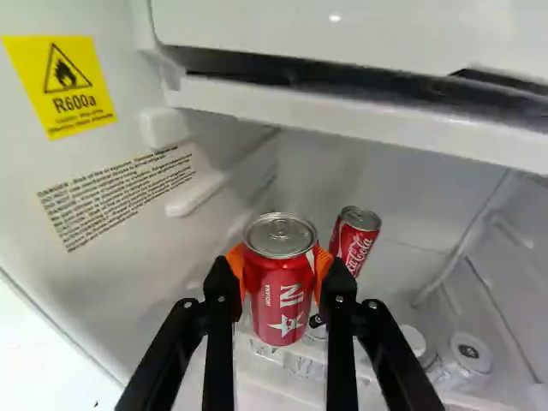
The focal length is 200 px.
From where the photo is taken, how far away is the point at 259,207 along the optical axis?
0.34 metres

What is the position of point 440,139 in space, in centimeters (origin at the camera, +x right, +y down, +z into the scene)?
(7.3, -3.6, 9.4)

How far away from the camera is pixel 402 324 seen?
45.8 centimetres

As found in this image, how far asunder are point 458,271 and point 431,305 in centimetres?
9.8

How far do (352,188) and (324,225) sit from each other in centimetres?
10.2

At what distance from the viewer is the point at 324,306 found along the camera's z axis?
0.427 feet

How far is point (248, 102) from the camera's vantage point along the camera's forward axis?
0.11 m

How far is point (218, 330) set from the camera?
106 mm

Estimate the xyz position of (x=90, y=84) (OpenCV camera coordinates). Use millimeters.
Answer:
(-81, -55, 81)

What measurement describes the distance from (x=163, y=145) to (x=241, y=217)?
0.17 metres

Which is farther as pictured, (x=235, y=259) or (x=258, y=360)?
(x=258, y=360)

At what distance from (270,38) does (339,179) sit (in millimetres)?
327

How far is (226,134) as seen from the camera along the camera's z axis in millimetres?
191

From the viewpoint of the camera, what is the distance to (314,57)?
0.271 feet

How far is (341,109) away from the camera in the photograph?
97 millimetres

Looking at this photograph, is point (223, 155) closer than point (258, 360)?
Yes

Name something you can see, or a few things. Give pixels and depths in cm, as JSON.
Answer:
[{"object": "red metal can", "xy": [278, 316], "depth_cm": 15.3}, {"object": "white plastic ledge", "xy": [360, 128], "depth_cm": 10.0}]

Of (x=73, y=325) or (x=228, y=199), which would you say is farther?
(x=228, y=199)
